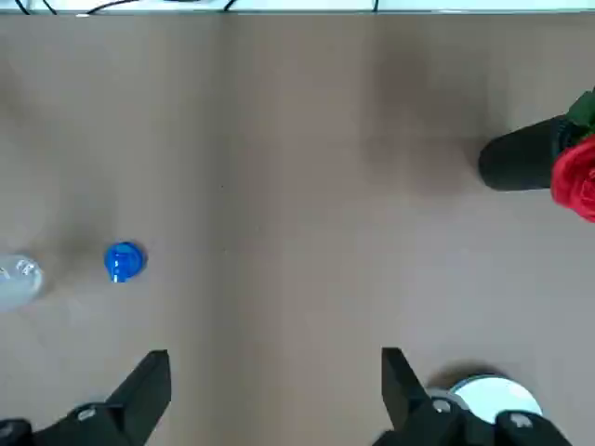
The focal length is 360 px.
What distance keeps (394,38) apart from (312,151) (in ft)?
0.813

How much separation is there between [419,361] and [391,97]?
0.482 meters

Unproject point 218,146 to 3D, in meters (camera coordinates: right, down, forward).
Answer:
(-0.141, -0.139, 0.637)

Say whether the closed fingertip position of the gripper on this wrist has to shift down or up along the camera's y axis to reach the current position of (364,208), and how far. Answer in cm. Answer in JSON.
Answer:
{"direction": "up", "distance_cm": 8.3}

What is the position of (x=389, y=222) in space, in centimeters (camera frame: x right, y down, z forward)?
(16.2, -0.4, 64.5)

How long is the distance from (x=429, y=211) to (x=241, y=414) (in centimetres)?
50.4

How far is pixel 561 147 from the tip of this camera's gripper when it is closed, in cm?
47.2

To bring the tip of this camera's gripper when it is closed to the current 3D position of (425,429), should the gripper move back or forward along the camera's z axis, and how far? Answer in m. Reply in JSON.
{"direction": "back", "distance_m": 0.070}

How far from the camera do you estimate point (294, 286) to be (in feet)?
2.126

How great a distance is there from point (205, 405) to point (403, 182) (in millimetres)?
542

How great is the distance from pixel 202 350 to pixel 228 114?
0.427m

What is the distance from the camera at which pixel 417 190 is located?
0.644m

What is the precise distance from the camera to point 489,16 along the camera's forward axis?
2.081 feet

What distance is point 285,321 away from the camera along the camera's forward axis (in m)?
0.650

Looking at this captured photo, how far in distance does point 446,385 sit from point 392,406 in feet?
2.071

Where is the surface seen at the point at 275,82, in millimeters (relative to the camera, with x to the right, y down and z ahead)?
(-41, -252, 634)

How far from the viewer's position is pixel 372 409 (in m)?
0.658

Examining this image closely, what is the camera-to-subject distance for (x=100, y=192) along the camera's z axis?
638 mm

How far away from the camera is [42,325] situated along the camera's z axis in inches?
25.39

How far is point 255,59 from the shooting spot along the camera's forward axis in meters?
0.632

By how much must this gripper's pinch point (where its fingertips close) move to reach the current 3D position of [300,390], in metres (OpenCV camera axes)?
(0.012, 0.249, 0.500)

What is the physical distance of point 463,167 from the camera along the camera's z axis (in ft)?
2.110
